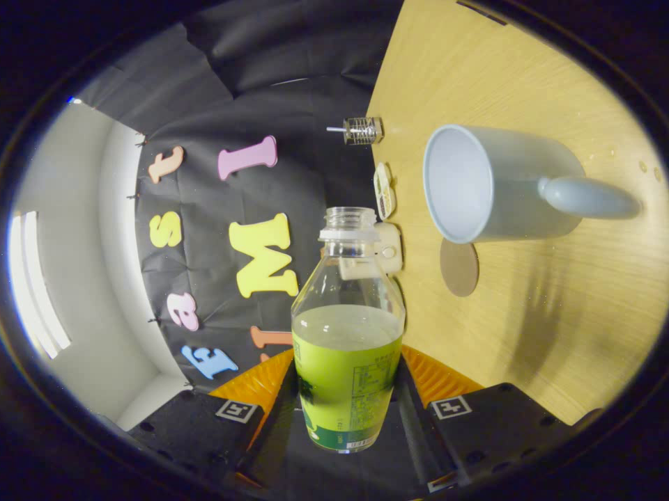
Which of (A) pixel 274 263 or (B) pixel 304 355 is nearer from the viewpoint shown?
(B) pixel 304 355

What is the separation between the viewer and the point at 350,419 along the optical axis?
3.65 inches

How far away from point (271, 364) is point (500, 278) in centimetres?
24.7

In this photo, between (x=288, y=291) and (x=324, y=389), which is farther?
(x=288, y=291)

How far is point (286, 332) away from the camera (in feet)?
3.070

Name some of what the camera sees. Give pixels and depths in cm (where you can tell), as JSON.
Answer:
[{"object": "pale mug", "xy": [495, 184]}, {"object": "clear juice bottle", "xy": [345, 362]}, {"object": "wooden table", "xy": [516, 334], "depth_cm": 15.9}, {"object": "round brown coaster", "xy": [459, 267], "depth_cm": 29.7}]

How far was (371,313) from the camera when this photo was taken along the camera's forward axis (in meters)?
0.099

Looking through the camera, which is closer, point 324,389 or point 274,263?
point 324,389

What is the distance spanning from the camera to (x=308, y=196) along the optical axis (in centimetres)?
81.6

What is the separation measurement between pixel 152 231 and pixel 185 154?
0.516 meters

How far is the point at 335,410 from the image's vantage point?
93 mm

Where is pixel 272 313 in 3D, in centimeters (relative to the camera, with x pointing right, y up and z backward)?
(-27.3, -31.6, -92.7)

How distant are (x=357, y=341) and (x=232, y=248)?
927 millimetres

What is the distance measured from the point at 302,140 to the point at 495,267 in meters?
0.825

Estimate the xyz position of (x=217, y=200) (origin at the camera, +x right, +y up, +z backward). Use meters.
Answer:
(-0.516, 0.256, -0.867)

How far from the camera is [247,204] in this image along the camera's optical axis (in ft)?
2.797

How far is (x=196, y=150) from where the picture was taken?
820mm

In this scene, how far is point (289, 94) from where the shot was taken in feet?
2.381
